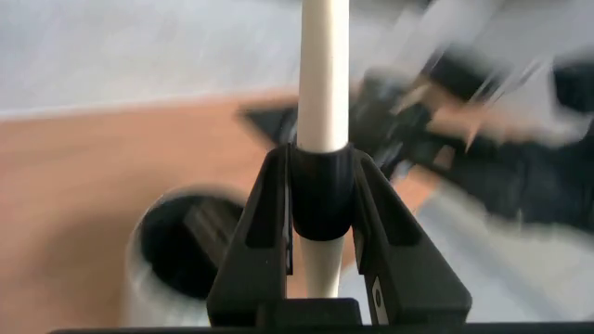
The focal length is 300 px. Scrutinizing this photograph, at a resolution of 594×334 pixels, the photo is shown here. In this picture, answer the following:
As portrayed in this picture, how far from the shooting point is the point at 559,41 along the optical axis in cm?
136.4

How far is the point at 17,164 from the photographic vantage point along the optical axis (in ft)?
1.495

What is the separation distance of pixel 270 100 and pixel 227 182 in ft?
1.213

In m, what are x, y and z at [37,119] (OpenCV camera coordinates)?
(-0.461, -0.092, 0.533)

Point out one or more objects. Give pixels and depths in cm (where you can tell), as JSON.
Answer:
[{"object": "handle", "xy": [324, 74]}, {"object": "holder", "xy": [172, 255], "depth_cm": 25.9}]

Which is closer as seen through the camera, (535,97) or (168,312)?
(168,312)

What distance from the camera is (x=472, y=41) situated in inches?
62.61

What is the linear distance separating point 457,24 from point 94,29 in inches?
57.50

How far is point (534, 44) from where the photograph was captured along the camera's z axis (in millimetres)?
1428

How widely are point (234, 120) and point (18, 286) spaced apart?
1.659ft

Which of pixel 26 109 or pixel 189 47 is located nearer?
pixel 26 109

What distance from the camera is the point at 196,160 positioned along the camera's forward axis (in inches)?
23.69

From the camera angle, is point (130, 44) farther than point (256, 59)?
No

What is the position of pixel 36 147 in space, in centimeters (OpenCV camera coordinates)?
(-42.4, -3.8, 48.9)

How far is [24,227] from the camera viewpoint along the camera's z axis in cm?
39.8

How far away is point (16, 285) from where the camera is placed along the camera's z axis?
0.350 meters

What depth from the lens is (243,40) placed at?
2.421 feet

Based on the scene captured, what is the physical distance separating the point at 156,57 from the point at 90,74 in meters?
0.127
